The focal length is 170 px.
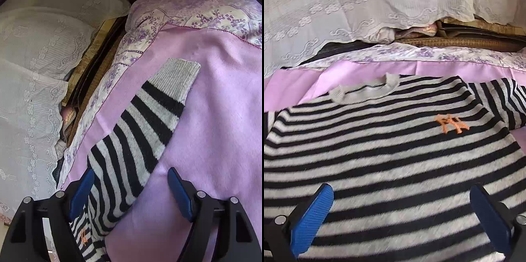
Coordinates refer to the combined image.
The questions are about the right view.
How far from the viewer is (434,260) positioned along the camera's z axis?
0.375 ft

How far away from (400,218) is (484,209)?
100 mm

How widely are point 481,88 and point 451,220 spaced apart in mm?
287

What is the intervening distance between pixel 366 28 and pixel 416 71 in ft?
1.007

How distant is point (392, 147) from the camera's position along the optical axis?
9.06 inches

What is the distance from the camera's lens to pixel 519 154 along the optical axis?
0.631ft

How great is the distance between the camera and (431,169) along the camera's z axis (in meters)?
0.199

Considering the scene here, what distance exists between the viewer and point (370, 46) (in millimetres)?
573

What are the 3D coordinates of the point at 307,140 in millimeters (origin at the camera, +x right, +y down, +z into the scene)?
(-149, 15, 255)

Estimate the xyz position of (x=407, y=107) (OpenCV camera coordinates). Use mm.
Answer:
(22, -40, 292)

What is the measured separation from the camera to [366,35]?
0.532 m

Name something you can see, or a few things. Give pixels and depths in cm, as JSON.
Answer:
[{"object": "sweater", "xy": [391, 156], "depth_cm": 21.8}]

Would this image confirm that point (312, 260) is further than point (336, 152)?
No

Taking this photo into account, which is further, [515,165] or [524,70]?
[524,70]

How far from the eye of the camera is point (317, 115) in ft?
1.010

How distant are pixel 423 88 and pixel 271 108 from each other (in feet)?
1.239

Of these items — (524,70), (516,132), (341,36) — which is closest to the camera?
(516,132)

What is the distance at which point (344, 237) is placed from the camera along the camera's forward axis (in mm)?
143
